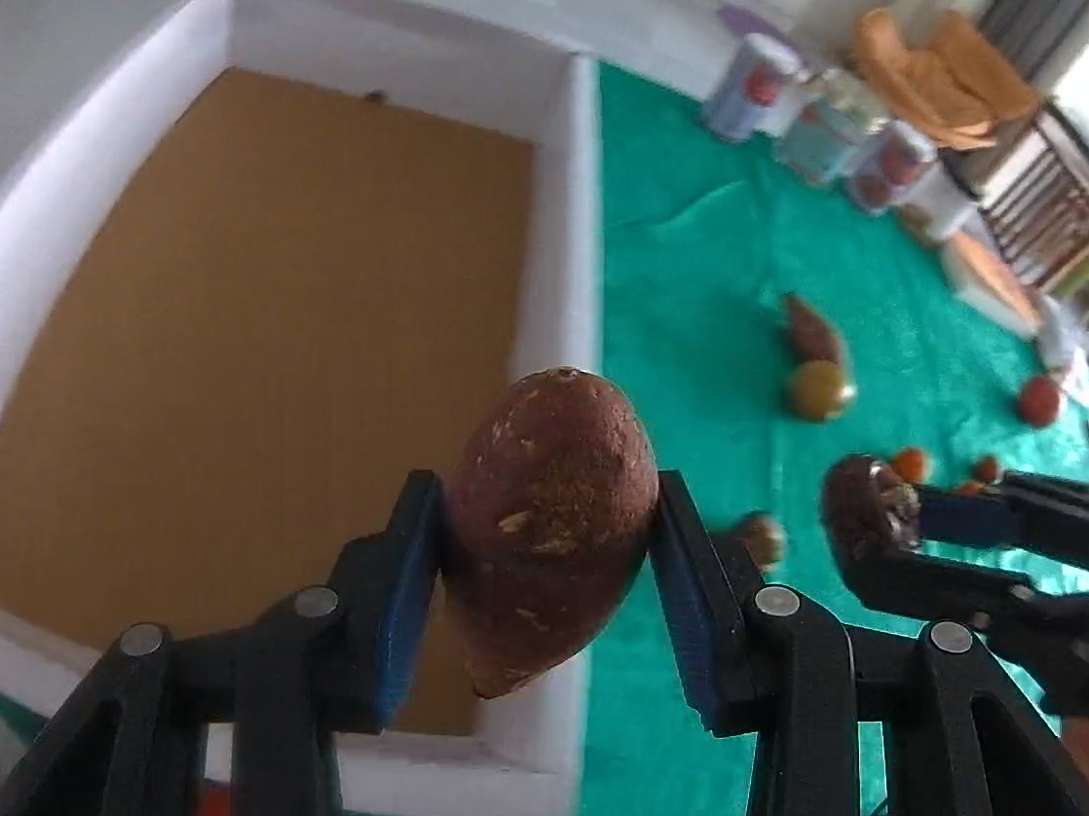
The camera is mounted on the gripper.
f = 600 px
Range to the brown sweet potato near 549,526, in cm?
~10 centimetres

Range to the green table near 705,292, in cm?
~47 centimetres

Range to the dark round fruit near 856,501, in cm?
~16 centimetres

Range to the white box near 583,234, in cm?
~31 centimetres

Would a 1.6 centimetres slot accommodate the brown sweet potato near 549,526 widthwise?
no

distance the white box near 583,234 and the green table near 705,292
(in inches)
~8 inches

